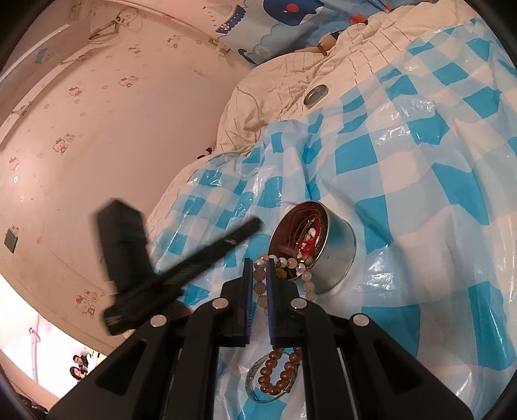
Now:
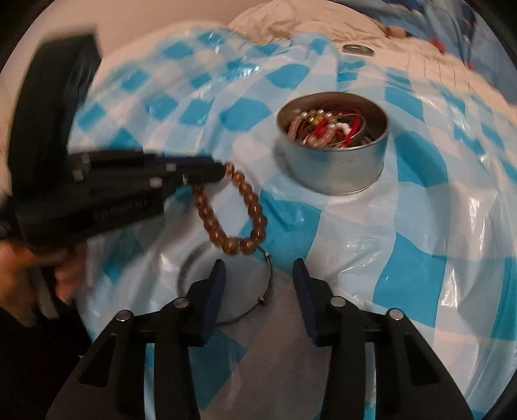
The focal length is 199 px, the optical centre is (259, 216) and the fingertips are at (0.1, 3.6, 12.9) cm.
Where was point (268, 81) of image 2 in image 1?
[262, 207]
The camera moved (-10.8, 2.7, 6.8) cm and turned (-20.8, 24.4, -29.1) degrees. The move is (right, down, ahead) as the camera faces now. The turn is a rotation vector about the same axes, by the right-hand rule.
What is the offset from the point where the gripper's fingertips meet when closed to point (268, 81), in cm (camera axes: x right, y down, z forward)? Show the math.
Match in image 1: (262, 207)
Lens distortion: significant, but it mostly cancels in the depth
Without the rotation = (262, 207) rotated by (20.8, -24.4, 29.1) degrees = (197, 107)
Parallax in x = 197 - 268 = -71 px
Pixels from centre = 197 - 259 = -62 px
Depth = (focal length * move right - pixels from centre * move ahead) / parallax = (199 * (-10.8) - (-62) * 6.8) / (-71) = (-2149.2 - (-421.6)) / (-71) = -1727.6 / (-71) = 24.3 cm
Right of the camera ~ 1.4 cm
Down from the camera ~ -19.8 cm
From the fingertips = (right, down, depth) - fingertips = (1.4, -19.8, 24.3) - (0.1, 3.6, 12.9) = (1.3, -23.4, 11.4) cm
Between the fingers? no
